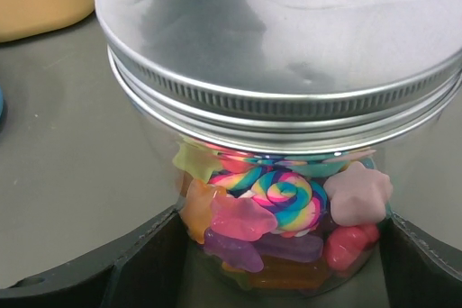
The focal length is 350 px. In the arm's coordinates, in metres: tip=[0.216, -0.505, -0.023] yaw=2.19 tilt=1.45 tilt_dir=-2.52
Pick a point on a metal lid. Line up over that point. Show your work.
Metal lid: pixel (263, 47)
Going straight down, the gripper lands at: (283, 218)
Error right in the picture ≈ -0.001 m
Error up in the picture ≈ -0.005 m (as if seen from straight overhead; perspective puts the point's pixel above the landing spot)
Picture right, in the arm's axes = (cos(yaw), sin(yaw)) = (cos(2.19), sin(2.19)) = (-0.580, 0.814)
Picture up, in the arm's axes = (-sin(yaw), cos(yaw)) = (-0.814, -0.580)
Move = error right × picture right + error up × picture up = -0.001 × (-0.580, 0.814) + (-0.005) × (-0.814, -0.580) = (0.005, 0.002) m
Goal = tip + move = (0.216, -0.505) + (0.005, 0.002) = (0.221, -0.503) m
Length of the move = √(0.005² + 0.002²) = 0.005 m
Lined up already (within 0.02 m)? 0.005 < 0.02, so yes
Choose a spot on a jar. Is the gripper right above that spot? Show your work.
Jar: pixel (287, 82)
Going straight down, the gripper lands at: (283, 218)
Error right in the picture ≈ 0.003 m
Error up in the picture ≈ -0.015 m (as if seen from straight overhead; perspective puts the point's pixel above the landing spot)
Picture right, in the arm's axes = (cos(yaw), sin(yaw)) = (cos(2.19), sin(2.19)) = (-0.580, 0.814)
Picture up, in the arm's axes = (-sin(yaw), cos(yaw)) = (-0.814, -0.580)
Move = error right × picture right + error up × picture up = 0.003 × (-0.580, 0.814) + (-0.015) × (-0.814, -0.580) = (0.010, 0.011) m
Goal = tip + move = (0.216, -0.505) + (0.010, 0.011) = (0.226, -0.494) m
Length of the move = √(0.010² + 0.011²) = 0.015 m
Lined up (within 0.02 m)? 0.015 < 0.02, so yes
